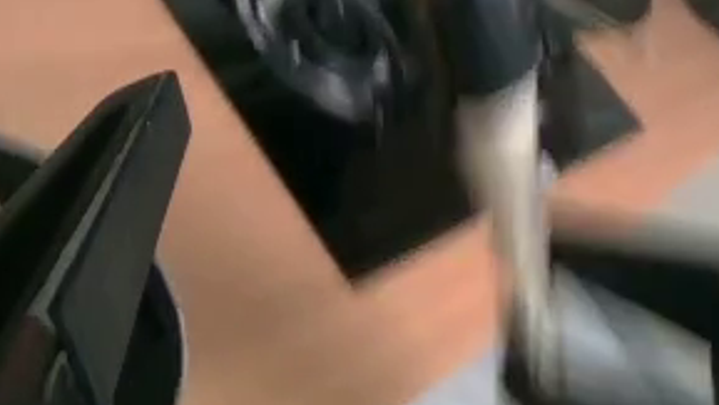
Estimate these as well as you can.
Compute the depth of the burner at (297, 21) in camera coordinates. (Unit: centimeters) It's about 68.5cm away.
Is pixel (153, 386) nearer to the point the photo was taken from than pixel (255, 11)? Return a boolean. true
Tell me the distance from the viewpoint to pixel (162, 378). (Unit: centimeters) The camera is 27.4cm from pixel (162, 378).
